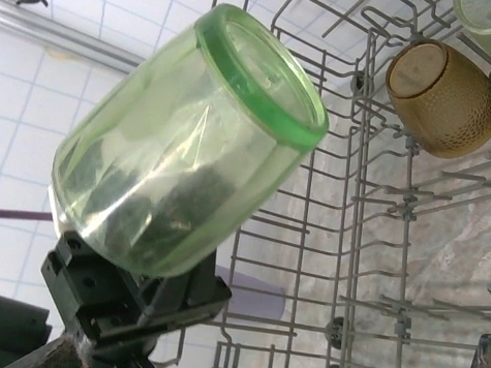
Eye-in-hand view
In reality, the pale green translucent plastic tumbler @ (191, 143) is seven centimetres wide.
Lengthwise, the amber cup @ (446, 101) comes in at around ten centimetres.
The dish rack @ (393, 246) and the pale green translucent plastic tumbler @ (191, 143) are thirty-five centimetres apart.
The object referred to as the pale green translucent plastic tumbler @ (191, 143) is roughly eleven centimetres long.
